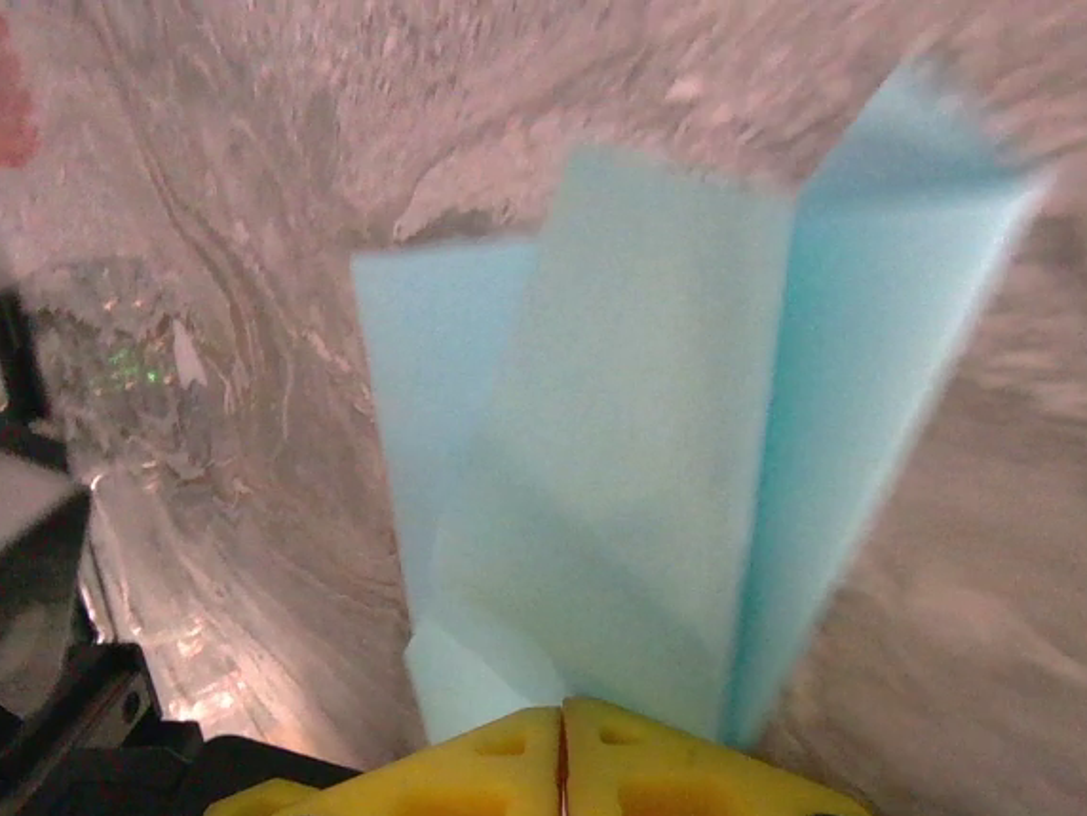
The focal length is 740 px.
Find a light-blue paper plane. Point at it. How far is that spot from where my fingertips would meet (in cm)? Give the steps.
Where the fingertips would meet: pixel (564, 738), depth ≈ 9.3 cm
Light-blue paper plane: pixel (652, 409), depth ≈ 7.3 cm
Ahead = object depth - fingertip depth = 7.3 - 9.3 = -2.0 cm
Right of the fingertips ≈ 0.9 cm
Down from the fingertips ≈ -4.0 cm
Total distance = √(ahead² + right² + down²) = √((-2.0)² + 0.9² + (-4.0)²) = 4.6 cm
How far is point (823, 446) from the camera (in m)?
0.062
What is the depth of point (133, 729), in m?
0.153
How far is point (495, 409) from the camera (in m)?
0.094
